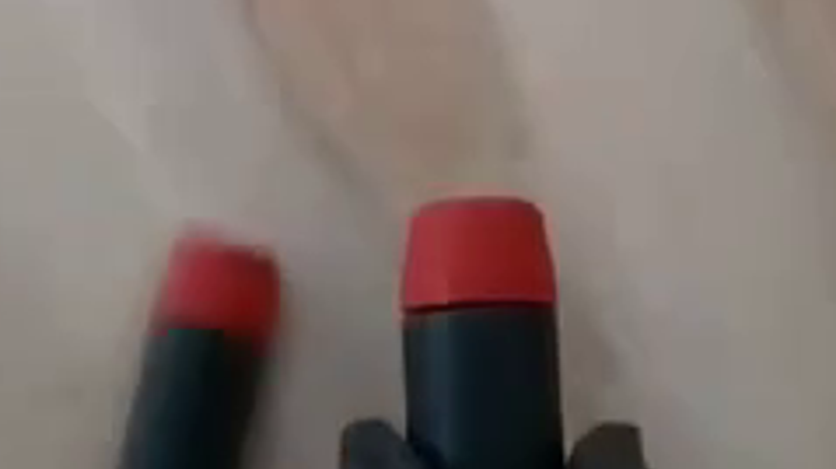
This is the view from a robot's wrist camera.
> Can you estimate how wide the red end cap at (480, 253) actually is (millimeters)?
13 millimeters
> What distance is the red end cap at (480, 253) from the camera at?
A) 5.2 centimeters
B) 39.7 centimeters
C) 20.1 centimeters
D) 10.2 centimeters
D)
